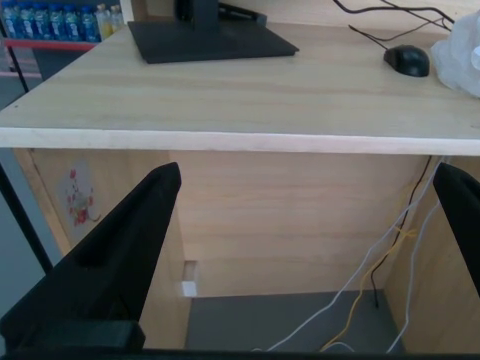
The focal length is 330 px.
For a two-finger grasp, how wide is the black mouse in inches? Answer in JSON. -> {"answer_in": 2.6}
